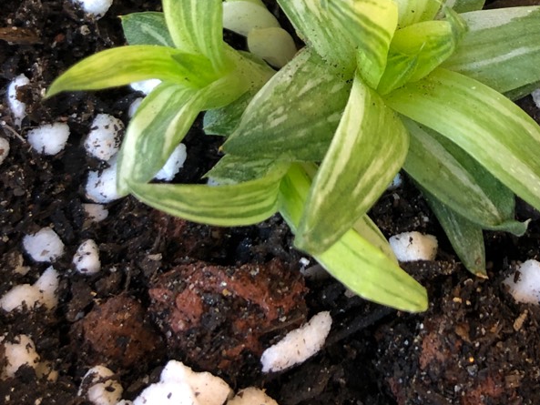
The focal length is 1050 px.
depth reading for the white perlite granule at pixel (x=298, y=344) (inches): 4.2
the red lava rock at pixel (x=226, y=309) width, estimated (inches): 0.6
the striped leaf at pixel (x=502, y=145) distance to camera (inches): 3.7
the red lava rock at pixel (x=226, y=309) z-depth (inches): 4.1
